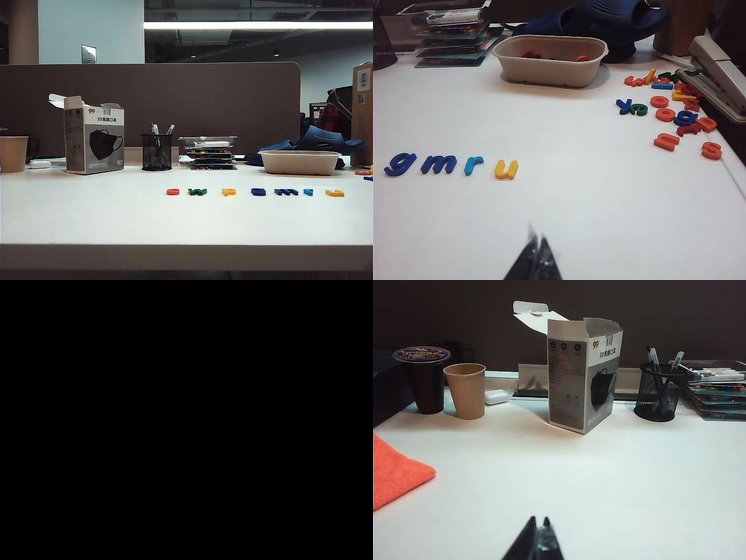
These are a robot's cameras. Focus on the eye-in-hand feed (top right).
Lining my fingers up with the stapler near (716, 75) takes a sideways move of 8.4 in to the right.
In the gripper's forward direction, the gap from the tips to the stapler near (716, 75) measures 11.8 in.
